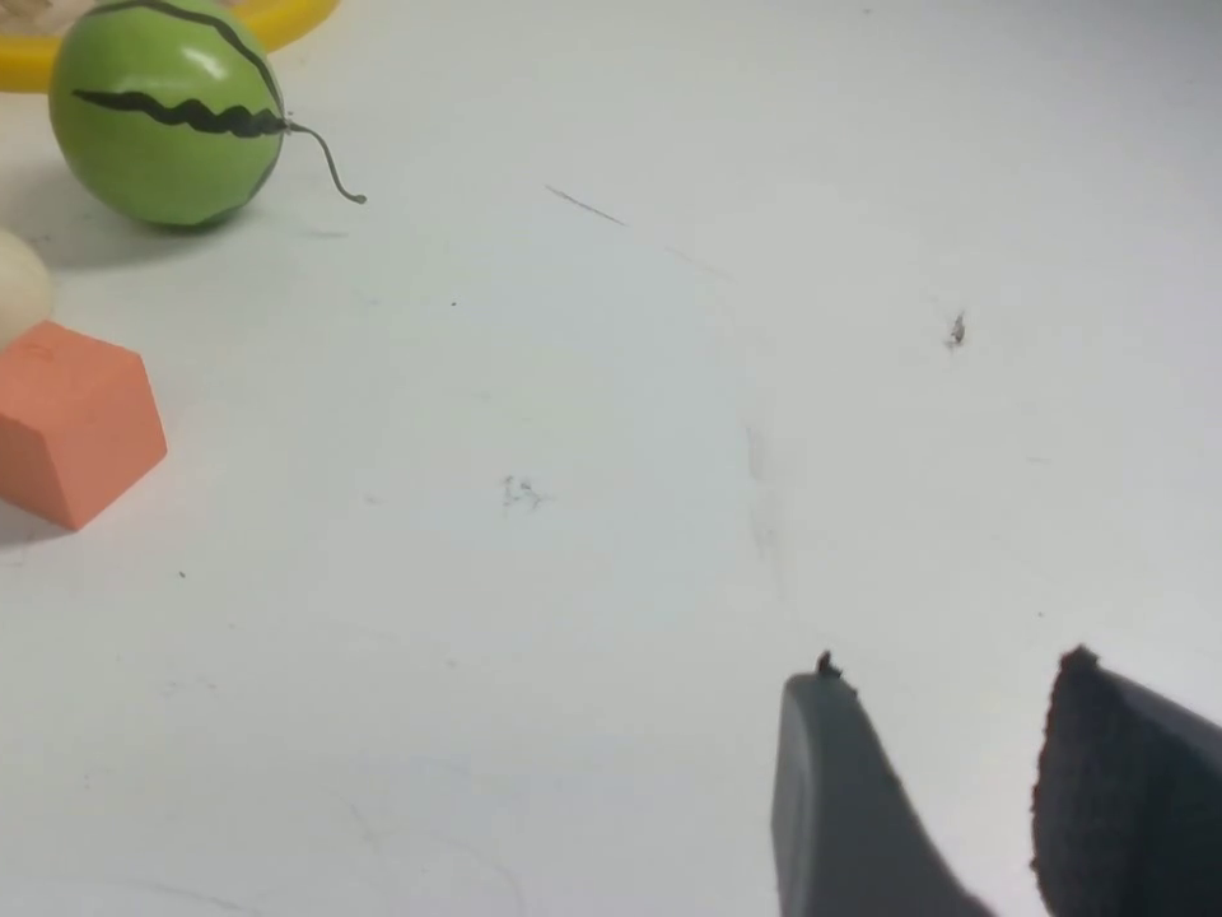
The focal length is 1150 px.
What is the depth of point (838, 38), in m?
0.50
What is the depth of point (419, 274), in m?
0.38
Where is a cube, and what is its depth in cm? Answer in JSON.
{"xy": [55, 415], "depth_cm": 28.1}
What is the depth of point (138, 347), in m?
0.36
